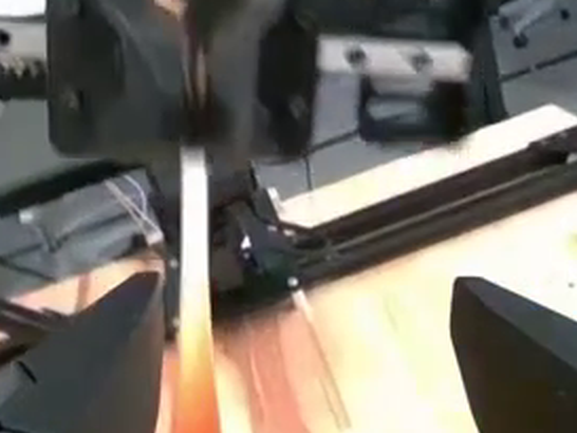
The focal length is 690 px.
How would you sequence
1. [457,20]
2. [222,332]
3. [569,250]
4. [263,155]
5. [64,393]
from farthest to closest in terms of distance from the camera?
[222,332] > [569,250] > [457,20] > [263,155] > [64,393]

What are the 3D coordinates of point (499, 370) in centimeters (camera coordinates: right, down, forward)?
(2.7, 2.0, 9.2)

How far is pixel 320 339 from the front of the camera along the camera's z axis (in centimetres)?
56.1

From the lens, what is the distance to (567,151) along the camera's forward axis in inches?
26.07

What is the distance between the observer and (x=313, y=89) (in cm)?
19.3

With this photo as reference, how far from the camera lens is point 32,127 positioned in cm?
114.8

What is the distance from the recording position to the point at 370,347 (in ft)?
1.758

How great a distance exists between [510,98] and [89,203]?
1832 mm

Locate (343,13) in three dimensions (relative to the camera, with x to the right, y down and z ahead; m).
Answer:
(0.017, -0.063, 0.211)

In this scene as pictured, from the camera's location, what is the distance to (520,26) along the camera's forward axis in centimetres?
342.5

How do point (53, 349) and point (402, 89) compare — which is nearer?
point (53, 349)

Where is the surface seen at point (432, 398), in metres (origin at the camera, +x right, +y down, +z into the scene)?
(0.097, 0.123, 0.474)

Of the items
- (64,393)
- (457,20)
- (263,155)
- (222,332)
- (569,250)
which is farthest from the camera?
(222,332)

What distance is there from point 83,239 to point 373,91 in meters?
2.652

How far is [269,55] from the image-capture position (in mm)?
188

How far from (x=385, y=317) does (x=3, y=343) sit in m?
0.372

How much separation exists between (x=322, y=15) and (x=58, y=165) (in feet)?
2.709

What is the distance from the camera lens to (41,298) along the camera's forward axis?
753 millimetres

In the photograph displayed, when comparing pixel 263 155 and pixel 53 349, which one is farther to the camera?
pixel 263 155

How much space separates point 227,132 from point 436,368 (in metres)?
0.379

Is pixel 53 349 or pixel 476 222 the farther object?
pixel 476 222

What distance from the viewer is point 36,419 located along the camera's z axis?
6.1 cm
